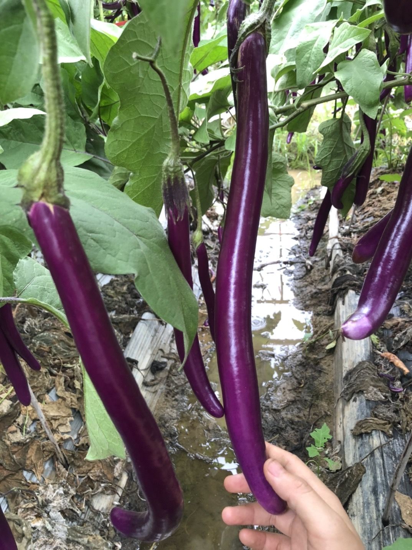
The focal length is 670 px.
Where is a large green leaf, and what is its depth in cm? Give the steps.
Location: (144, 106)
Edges: (141, 202), (143, 12)
Size in the image = √((143 - 141)² + (202 - 12)²) = 190 px
Real size ≈ 16.4 cm
Depth = focal length × real size / size in the image = 670 × 16.4 / 190 = 57.8 cm
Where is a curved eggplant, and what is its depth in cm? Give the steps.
Location: (242, 272)
Edges: (248, 35), (255, 497)
Size in the image = √((255 - 248)² + (497 - 35)²) = 462 px
Real size ≈ 36.7 cm
Depth = focal length × real size / size in the image = 670 × 36.7 / 462 = 53.2 cm
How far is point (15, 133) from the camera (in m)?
0.80
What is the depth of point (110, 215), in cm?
49.3
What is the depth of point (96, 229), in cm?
48.0
